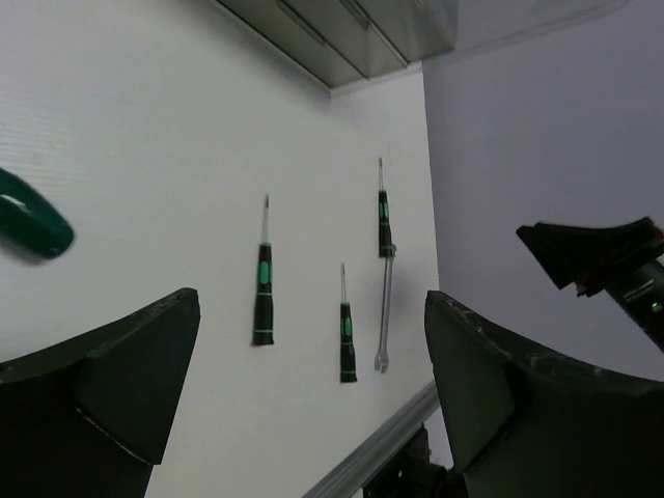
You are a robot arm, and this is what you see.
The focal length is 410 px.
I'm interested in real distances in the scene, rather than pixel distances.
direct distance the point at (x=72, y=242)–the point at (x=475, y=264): 0.714 m
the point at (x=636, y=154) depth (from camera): 0.640 m
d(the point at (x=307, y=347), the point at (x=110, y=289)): 0.230 m
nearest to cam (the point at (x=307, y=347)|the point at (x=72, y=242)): the point at (x=72, y=242)
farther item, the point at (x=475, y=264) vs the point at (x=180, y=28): the point at (x=475, y=264)
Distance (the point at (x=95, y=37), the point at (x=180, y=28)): 0.077 m
